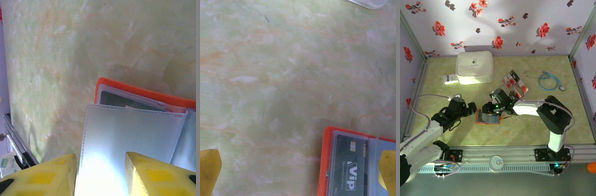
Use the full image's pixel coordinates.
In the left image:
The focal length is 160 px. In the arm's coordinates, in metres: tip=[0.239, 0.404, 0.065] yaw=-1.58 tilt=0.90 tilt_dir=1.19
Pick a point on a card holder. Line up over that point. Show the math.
Card holder: at (158, 98)
Spot straight below the gripper: (125, 148)
Gap right in the image ≈ 0.011 m
Gap up in the image ≈ 0.033 m
Image right, in the arm's axes = (cos(yaw), sin(yaw)) = (cos(-1.58), sin(-1.58)) = (-0.009, -1.000)
Image up, in the arm's axes = (-sin(yaw), cos(yaw)) = (1.000, -0.009)
Move = gap right * image right + gap up * image up = 0.011 * (-0.009, -1.000) + 0.033 * (1.000, -0.009) = (0.033, -0.011) m
New position = tip + move = (0.239, 0.404) + (0.033, -0.011) = (0.272, 0.393) m
Length of the move = sqrt(0.033^2 + (-0.011)^2) = 0.035 m
Already lined up (within 0.02 m)? 0.035 >= 0.02, so no
